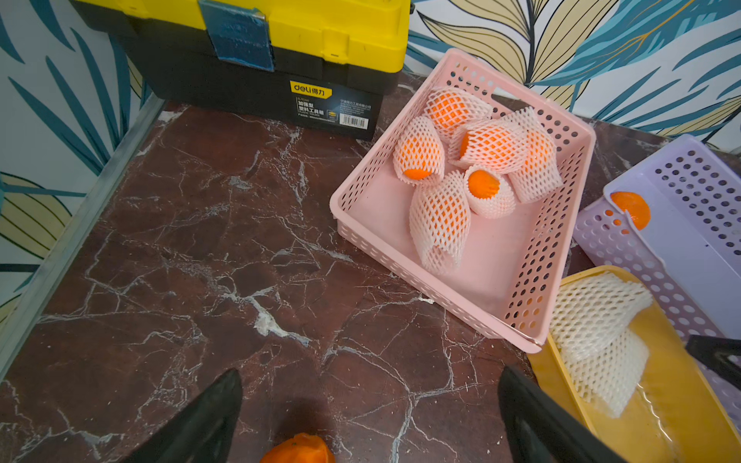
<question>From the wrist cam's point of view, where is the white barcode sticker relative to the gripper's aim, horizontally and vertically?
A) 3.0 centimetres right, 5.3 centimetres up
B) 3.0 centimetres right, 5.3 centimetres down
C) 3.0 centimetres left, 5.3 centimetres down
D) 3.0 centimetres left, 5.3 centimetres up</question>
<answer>D</answer>
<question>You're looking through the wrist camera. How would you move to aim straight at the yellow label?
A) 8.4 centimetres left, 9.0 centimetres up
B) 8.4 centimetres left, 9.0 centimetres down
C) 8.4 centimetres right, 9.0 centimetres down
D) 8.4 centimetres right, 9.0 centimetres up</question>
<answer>A</answer>
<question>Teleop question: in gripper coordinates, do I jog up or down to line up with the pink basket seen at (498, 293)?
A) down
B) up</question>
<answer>A</answer>
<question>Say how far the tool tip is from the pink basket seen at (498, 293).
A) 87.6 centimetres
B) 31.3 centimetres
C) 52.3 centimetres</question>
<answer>B</answer>
